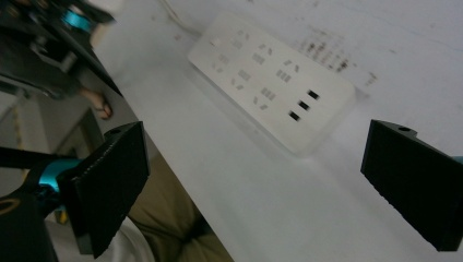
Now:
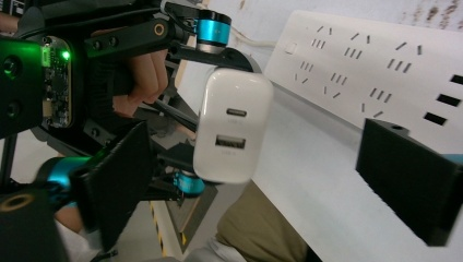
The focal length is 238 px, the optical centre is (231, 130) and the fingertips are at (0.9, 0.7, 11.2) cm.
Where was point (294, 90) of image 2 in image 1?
[209, 75]
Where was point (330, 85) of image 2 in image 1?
[237, 79]
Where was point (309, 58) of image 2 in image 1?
[227, 53]
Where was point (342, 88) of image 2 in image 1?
[245, 83]
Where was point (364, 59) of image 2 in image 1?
[264, 65]
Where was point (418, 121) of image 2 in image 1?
[286, 116]
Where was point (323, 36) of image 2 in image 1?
[241, 39]
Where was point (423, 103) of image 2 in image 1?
[291, 104]
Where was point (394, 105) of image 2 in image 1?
[275, 103]
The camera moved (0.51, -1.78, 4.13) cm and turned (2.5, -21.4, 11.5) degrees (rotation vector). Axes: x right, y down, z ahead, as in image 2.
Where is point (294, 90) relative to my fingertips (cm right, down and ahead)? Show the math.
Match in image 1: (209, 75)
Lens distortion: small
Without the rotation = (209, 75) rotated by (-2.5, 21.4, -11.5) degrees = (289, 81)
Parallax in y = 81 - 90 = -9 px, too small to triangulate
Depth by eye ≈ 26.2 cm
Right of the camera = (x - centre x) * depth / focal length = (294 - 231) * 26.2 / 238 = 6.9 cm
Down from the camera = (y - centre y) * depth / focal length = (90 - 130) * 26.2 / 238 = -4.4 cm
Offset = (right, down, depth) - fingertips = (6.9, -4.4, 26.2) - (0.9, 0.7, 11.2) = (6.0, -5.1, 15.0) cm
Between the fingers? no
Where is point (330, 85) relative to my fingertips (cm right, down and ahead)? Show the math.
Match in image 1: (237, 79)
Lens distortion: small, but the shift is too small to rely on once the turn is undone
Depth by eye ≈ 22.8 cm
Right of the camera = (x - centre x) * depth / focal length = (330 - 231) * 22.8 / 238 = 9.5 cm
Down from the camera = (y - centre y) * depth / focal length = (85 - 130) * 22.8 / 238 = -4.3 cm
Offset = (right, down, depth) - fingertips = (9.5, -4.3, 22.8) - (0.9, 0.7, 11.2) = (8.6, -5.0, 11.6) cm
Between the fingers? no
